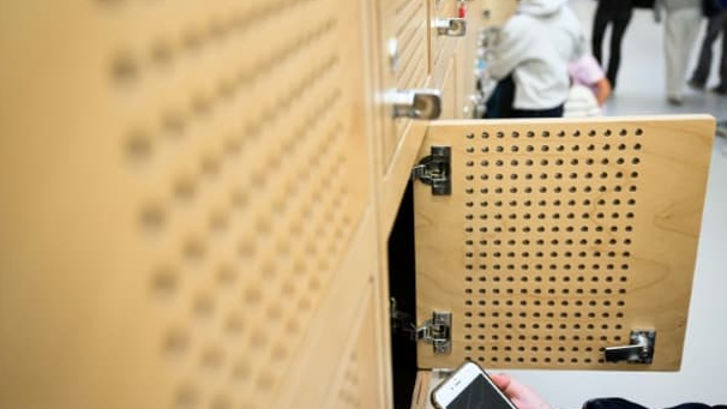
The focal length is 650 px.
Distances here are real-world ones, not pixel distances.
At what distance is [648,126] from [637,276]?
0.27m

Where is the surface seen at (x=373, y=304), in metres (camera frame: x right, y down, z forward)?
(0.01, 0.10, 0.66)

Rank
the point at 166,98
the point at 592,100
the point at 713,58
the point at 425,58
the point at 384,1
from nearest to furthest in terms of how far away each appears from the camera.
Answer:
the point at 166,98, the point at 384,1, the point at 425,58, the point at 592,100, the point at 713,58

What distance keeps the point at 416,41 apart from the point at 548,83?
93.3 inches

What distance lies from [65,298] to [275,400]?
21 centimetres

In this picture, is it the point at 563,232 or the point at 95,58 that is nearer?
the point at 95,58

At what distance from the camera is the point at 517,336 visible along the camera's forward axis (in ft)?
3.99

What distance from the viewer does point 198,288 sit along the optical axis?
0.95ft

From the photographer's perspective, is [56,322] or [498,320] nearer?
[56,322]

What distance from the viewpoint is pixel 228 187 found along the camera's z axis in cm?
31

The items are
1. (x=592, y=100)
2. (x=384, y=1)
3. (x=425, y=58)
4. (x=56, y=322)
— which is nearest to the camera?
(x=56, y=322)

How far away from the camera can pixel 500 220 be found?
1.13 m

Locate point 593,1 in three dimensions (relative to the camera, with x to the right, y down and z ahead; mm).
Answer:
(3333, -2939, 9399)

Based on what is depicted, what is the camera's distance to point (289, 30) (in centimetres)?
40

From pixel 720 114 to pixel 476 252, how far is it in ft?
16.8

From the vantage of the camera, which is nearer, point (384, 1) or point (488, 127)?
point (384, 1)

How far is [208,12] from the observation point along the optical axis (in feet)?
0.93

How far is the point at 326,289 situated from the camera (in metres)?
0.49

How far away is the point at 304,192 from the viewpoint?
433mm

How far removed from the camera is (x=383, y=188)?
69 centimetres

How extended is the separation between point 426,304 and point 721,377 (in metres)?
1.87

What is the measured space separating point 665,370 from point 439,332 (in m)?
0.44

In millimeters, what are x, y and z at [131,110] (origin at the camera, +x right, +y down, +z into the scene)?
(-80, -32, 229)
